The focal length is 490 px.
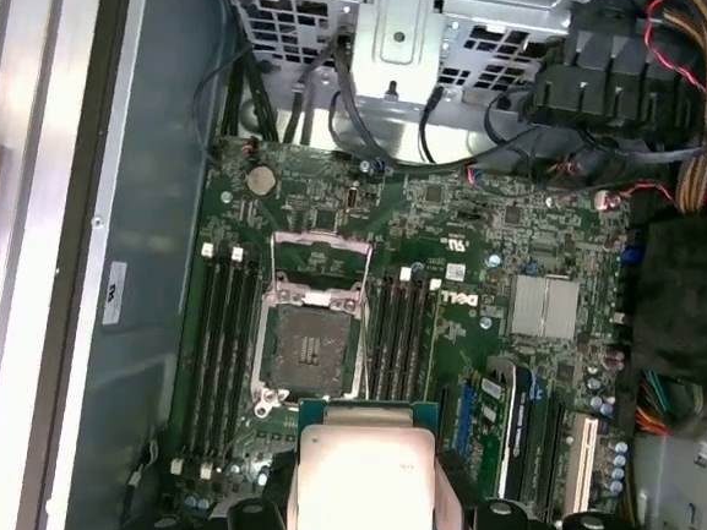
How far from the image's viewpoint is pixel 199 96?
31.1cm

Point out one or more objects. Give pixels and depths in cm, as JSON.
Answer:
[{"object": "open motherboard socket", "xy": [308, 348], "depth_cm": 33.9}, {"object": "cpu", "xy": [360, 482], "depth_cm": 14.8}]

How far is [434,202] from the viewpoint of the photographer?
35.0 cm

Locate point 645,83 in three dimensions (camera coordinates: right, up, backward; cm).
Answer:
(16.7, 10.4, -28.3)

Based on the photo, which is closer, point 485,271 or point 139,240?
point 139,240

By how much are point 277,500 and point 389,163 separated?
248 mm

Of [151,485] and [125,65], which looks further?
[151,485]

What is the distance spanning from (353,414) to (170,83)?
0.207m

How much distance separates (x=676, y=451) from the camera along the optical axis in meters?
0.309

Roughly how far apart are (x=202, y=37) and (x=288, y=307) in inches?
7.25

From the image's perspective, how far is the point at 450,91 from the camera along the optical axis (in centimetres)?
36.8

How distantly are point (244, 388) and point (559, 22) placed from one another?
301 mm

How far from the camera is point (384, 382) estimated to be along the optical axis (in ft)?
1.106

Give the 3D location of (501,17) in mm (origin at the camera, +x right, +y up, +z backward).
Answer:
(83, 139, -277)

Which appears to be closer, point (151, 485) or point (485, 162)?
point (151, 485)

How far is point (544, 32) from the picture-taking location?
28.0 cm

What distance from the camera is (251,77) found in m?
0.357

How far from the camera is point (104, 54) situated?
0.637 feet
